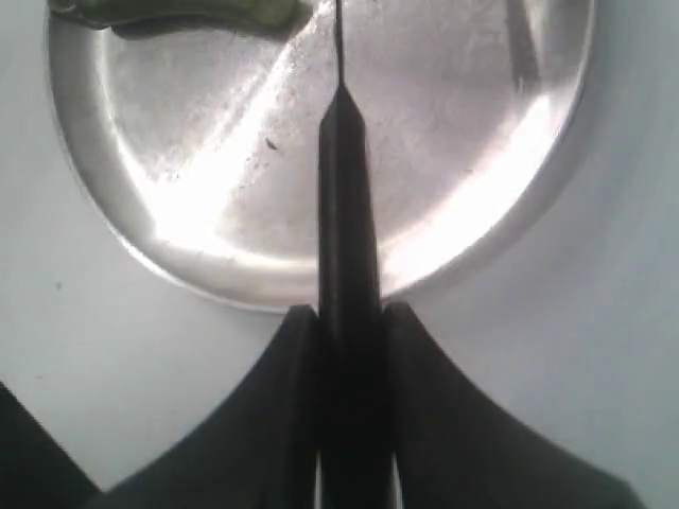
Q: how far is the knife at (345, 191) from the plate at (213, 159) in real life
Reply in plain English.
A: Close to 15.7 cm.
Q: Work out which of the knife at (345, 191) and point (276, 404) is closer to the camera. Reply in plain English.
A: It looks like point (276, 404) is nearer.
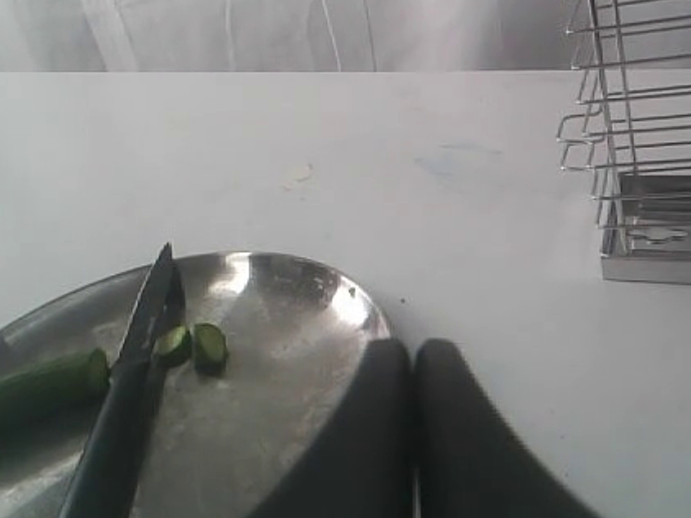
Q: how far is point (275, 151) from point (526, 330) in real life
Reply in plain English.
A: Close to 34.3 cm.
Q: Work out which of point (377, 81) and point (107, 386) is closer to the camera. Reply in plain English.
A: It looks like point (107, 386) is nearer.
